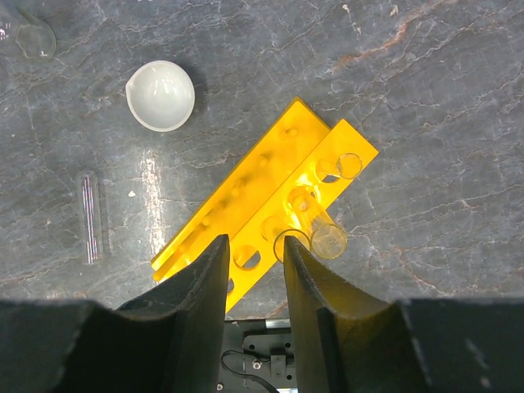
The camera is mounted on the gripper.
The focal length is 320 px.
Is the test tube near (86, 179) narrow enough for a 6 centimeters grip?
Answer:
Yes
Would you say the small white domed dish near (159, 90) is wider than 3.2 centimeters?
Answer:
Yes
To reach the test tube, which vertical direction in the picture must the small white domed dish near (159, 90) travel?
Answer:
Down
